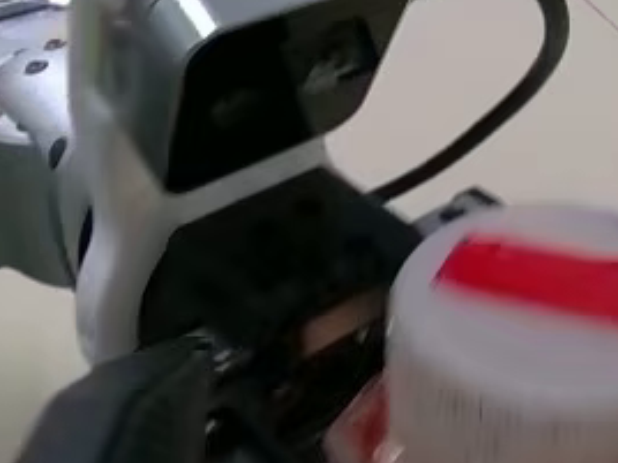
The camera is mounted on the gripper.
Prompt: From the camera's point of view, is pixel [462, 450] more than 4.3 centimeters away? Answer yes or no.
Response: Yes

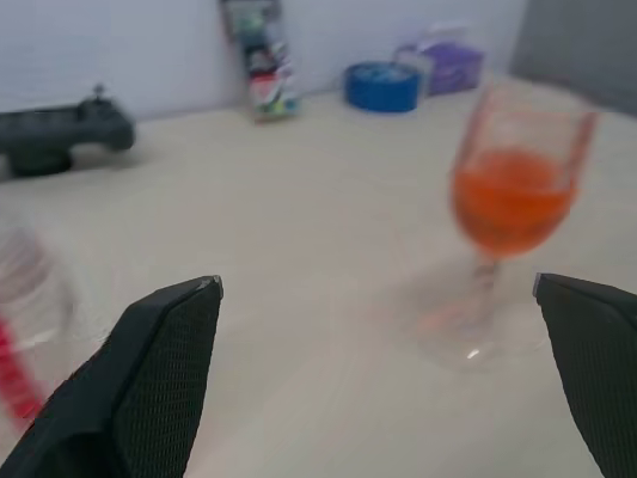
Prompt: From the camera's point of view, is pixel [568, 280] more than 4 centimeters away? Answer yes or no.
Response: Yes

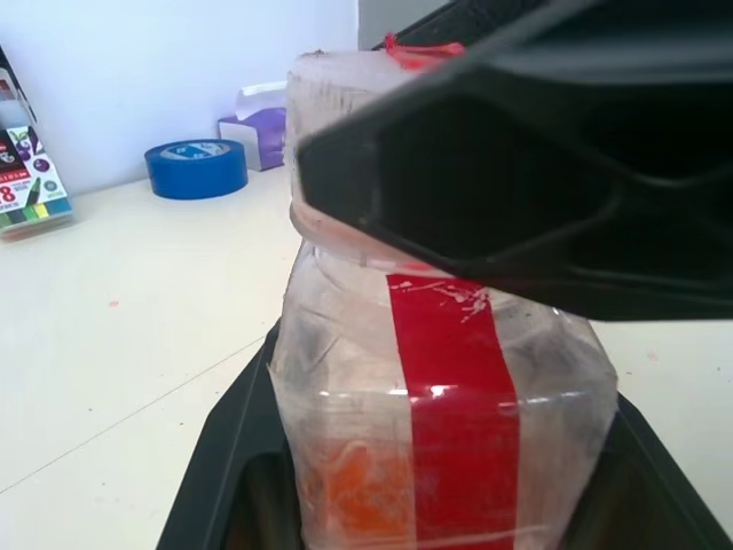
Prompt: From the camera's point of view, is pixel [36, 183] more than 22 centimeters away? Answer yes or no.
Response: Yes

